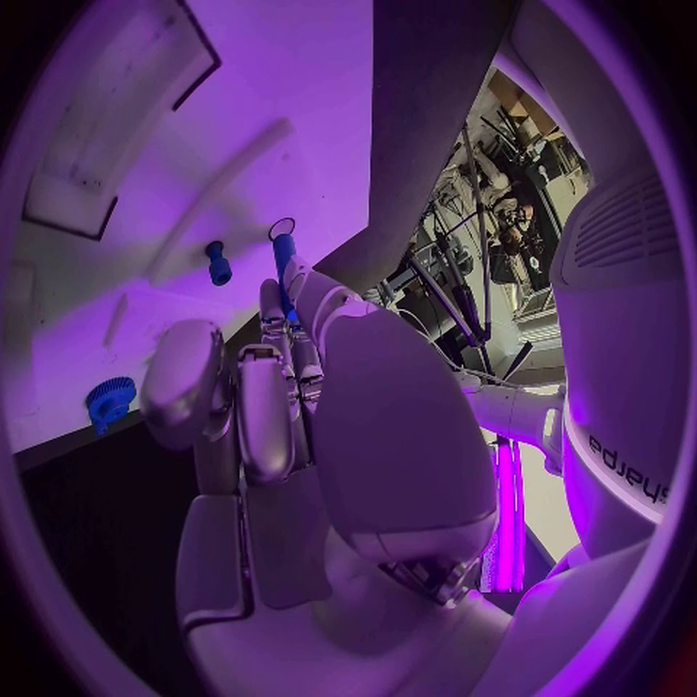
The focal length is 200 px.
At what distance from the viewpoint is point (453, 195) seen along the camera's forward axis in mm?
2049

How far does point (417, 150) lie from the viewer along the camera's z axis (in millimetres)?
142

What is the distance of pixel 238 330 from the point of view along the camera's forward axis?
0.833 ft

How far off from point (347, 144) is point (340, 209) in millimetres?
63

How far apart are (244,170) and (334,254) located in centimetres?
18.3

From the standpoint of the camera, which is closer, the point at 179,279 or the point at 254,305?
the point at 179,279

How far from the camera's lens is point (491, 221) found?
1778mm

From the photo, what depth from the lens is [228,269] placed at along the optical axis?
10.2 centimetres

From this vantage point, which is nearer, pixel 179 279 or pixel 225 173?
pixel 225 173

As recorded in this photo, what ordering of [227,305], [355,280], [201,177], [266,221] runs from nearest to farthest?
[201,177], [266,221], [227,305], [355,280]

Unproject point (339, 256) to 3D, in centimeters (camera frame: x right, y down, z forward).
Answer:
(-0.6, -10.4, 26.6)

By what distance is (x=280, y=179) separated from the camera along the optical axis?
96 mm

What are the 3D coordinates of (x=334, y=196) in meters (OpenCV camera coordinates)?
(-0.007, -0.100, 0.144)

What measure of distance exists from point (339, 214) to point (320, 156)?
0.072 m

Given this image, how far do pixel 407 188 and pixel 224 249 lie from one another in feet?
0.673

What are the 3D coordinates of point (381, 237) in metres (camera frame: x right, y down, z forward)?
(0.062, -0.143, 0.294)

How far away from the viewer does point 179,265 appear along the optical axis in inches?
3.59

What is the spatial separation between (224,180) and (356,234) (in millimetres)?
188

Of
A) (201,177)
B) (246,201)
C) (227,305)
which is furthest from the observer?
(227,305)

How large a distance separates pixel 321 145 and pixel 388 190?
11.9 cm

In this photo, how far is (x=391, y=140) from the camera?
11.9 centimetres

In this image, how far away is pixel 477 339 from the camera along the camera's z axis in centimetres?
58.7
